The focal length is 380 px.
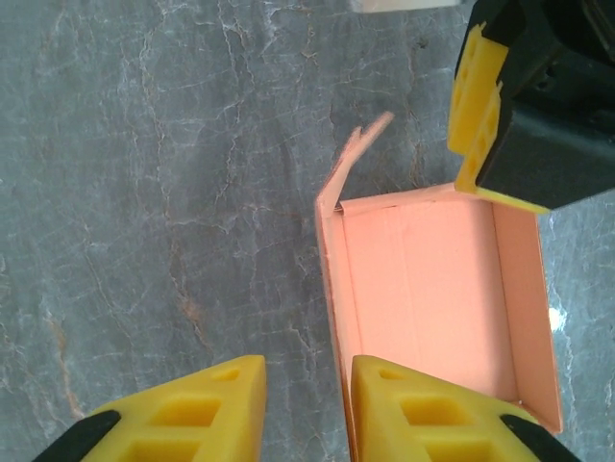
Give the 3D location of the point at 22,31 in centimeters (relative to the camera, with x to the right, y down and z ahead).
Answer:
(-19.8, -14.2, 26.5)

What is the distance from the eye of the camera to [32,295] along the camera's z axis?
0.27 m

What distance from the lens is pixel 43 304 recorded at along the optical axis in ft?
0.89

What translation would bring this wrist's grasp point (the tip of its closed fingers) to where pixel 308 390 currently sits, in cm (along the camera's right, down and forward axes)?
(0.3, 7.6, 17.0)

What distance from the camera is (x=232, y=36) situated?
0.845 feet

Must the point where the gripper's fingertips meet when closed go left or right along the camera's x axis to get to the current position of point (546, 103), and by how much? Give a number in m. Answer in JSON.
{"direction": "right", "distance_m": 0.076}

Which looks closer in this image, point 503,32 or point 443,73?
point 503,32

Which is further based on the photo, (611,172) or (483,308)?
(483,308)

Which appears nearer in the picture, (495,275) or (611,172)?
(611,172)

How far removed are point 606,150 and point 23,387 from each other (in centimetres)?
36.9

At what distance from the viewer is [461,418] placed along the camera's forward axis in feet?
0.21

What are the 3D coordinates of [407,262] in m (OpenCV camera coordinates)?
(0.071, 0.021, 0.256)

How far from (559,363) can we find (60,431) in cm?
35.7

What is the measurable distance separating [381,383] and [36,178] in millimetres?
292

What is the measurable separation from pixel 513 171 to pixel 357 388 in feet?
0.34

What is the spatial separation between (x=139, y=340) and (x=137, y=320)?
0.01m

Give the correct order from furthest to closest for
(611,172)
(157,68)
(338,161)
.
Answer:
(157,68) → (338,161) → (611,172)

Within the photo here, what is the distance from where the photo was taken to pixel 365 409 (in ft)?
0.24

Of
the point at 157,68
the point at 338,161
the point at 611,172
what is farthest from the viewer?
the point at 157,68

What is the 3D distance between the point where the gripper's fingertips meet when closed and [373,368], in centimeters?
2.0

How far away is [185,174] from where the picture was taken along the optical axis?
0.26 metres

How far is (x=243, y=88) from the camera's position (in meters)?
0.26

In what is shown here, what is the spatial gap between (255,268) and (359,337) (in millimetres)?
86

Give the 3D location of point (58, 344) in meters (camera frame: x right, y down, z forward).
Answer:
(-0.178, 0.081, 0.272)

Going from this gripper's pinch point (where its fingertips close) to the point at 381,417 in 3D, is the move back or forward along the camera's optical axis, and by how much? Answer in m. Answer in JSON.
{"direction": "back", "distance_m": 0.031}

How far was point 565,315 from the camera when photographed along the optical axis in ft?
0.83

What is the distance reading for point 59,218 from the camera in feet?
0.88
